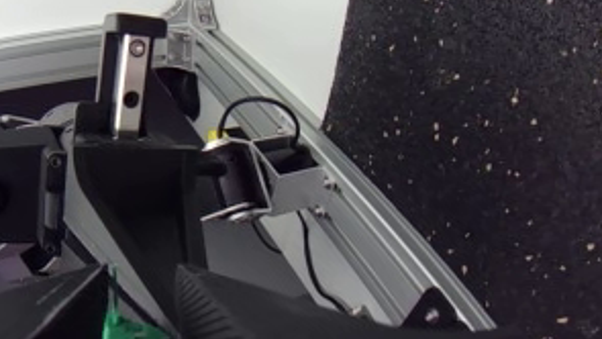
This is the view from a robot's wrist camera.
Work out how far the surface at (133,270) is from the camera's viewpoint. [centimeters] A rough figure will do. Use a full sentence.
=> Seen from the camera, the surface at (133,270) lies at a depth of 12 centimetres.
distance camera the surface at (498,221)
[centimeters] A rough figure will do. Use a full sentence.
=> The z-distance from the camera to the surface at (498,221) is 35 centimetres.
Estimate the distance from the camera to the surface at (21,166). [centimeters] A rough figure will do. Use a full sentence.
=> From the lens, the surface at (21,166) is about 17 centimetres away.
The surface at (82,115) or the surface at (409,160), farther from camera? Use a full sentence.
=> Of the surface at (82,115) and the surface at (409,160), the more distant from the viewpoint is the surface at (409,160).
